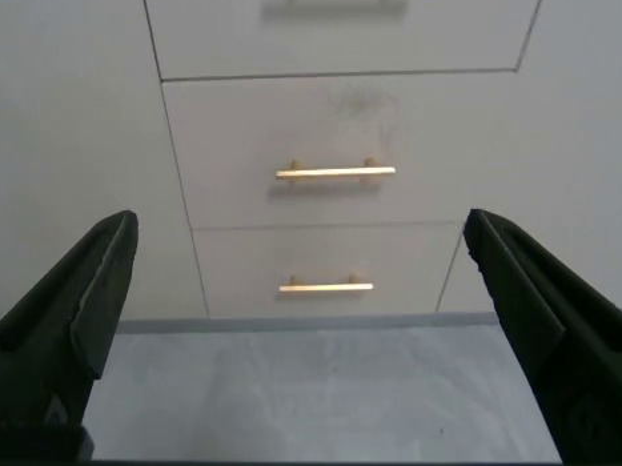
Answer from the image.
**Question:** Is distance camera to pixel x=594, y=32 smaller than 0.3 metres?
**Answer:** no

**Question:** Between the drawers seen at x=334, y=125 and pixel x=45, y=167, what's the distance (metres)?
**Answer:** about 0.376 metres

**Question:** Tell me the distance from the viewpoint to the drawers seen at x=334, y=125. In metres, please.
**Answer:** about 0.538 metres

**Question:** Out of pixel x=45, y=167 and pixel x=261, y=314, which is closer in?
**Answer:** pixel x=45, y=167

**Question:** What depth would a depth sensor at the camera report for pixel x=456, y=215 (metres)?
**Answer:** about 0.661 metres

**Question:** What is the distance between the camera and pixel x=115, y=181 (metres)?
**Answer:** about 0.557 metres

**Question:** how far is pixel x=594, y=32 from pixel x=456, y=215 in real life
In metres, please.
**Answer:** about 0.271 metres

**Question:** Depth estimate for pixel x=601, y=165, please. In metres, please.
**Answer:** about 0.618 metres

